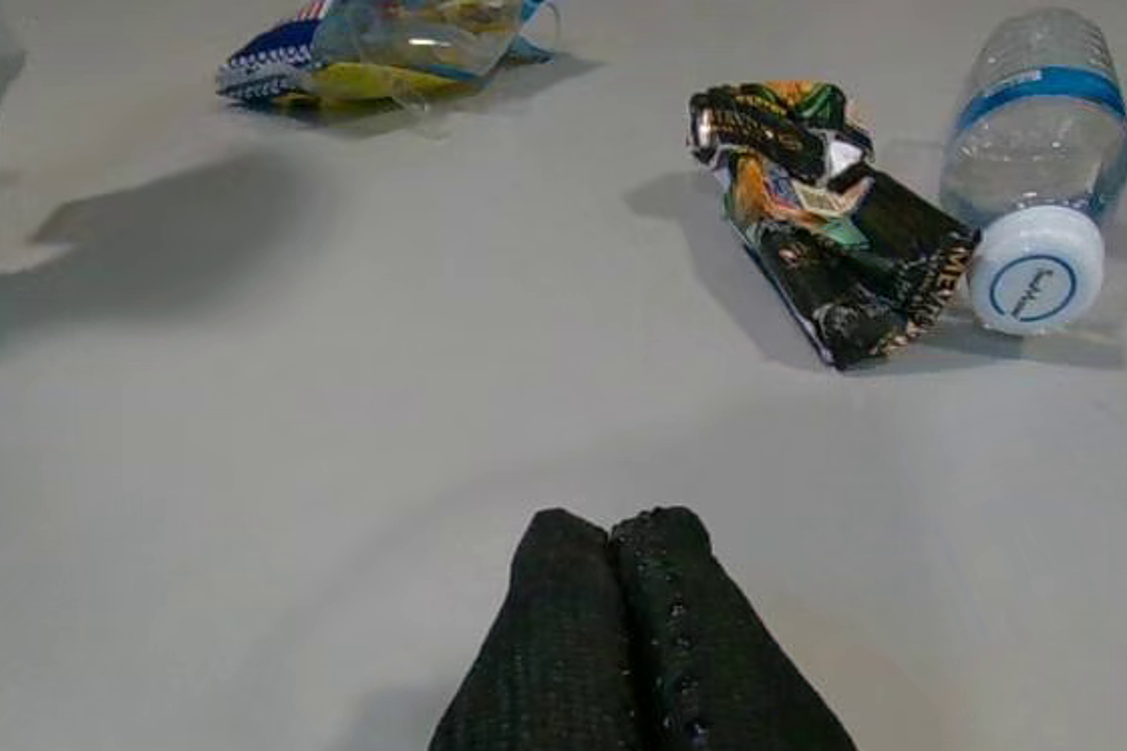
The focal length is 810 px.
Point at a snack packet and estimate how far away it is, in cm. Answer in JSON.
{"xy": [345, 51], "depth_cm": 34.1}
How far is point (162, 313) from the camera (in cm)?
24.0
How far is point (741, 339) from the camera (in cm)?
22.1
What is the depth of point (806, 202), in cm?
23.3
